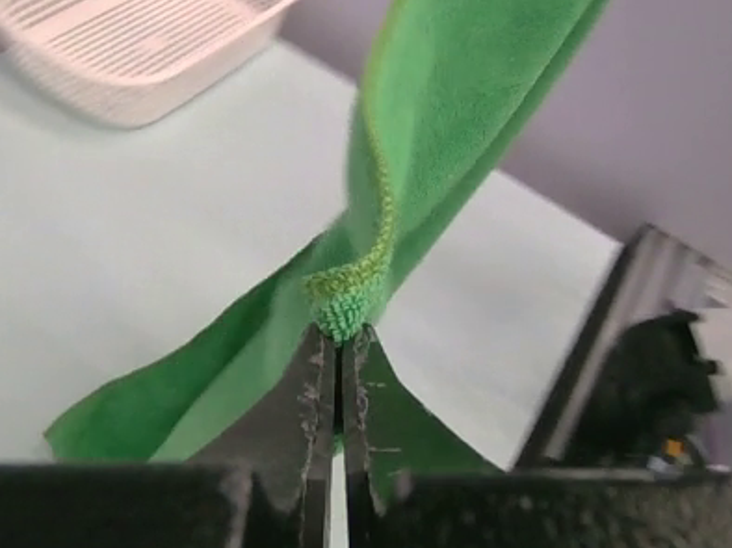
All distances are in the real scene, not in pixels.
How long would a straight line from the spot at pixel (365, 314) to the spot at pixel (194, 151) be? Around 68.7 centimetres.
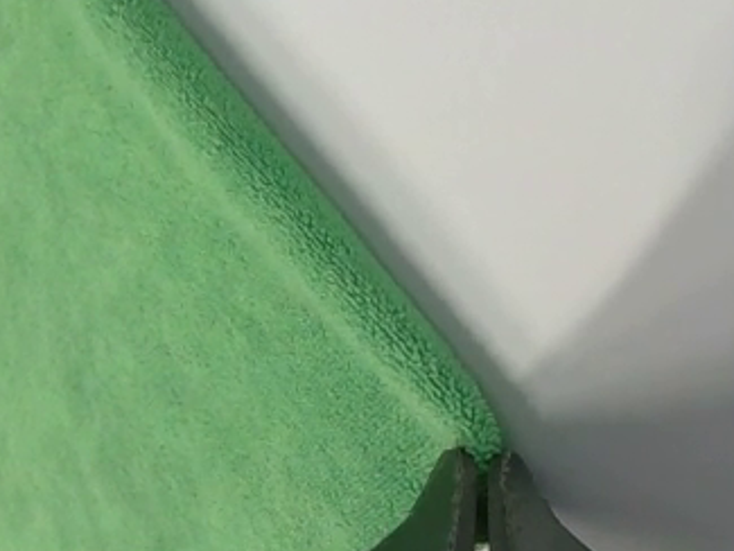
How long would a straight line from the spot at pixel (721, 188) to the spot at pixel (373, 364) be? Around 8.0 centimetres.
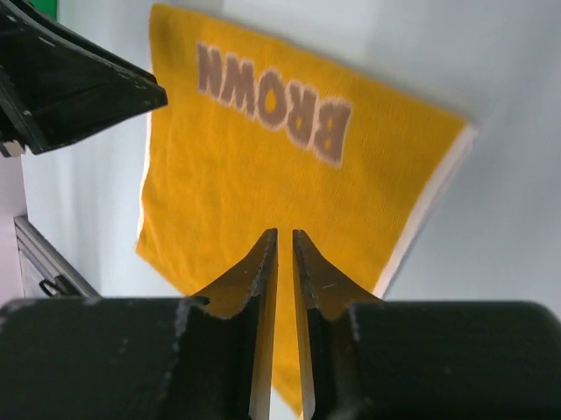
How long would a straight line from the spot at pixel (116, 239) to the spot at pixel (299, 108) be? Around 32.1 centimetres.
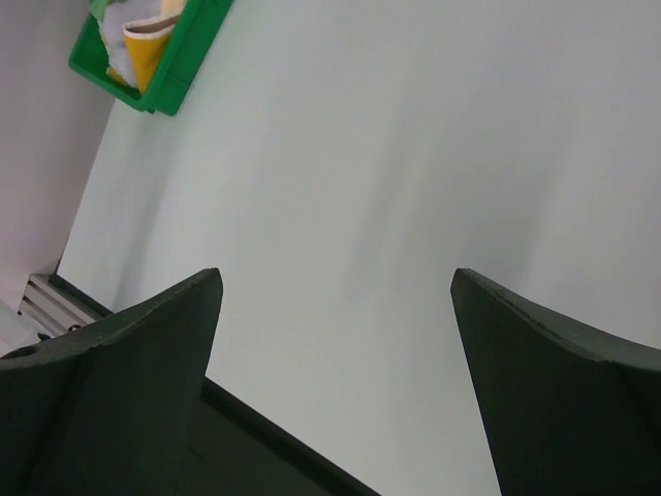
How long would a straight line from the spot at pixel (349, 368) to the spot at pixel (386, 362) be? Around 4.0 centimetres.
